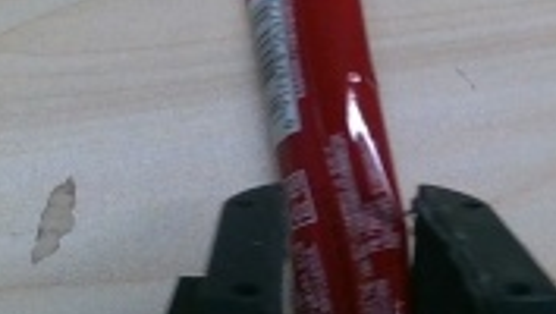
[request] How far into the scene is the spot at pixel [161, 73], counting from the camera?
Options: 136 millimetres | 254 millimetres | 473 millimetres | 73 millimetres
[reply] 136 millimetres
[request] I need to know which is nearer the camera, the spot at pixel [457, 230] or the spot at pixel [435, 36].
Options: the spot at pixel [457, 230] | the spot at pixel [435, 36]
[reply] the spot at pixel [457, 230]
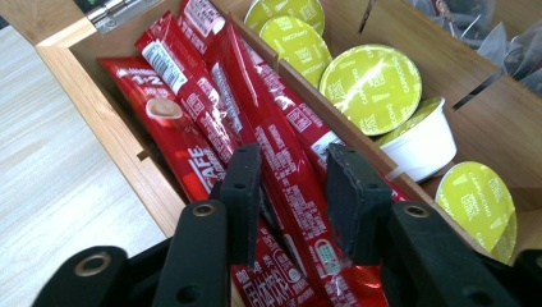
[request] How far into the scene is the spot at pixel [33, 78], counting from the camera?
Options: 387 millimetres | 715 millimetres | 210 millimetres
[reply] 210 millimetres
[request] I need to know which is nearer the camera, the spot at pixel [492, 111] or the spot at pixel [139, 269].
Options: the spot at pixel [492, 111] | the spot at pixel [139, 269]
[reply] the spot at pixel [139, 269]
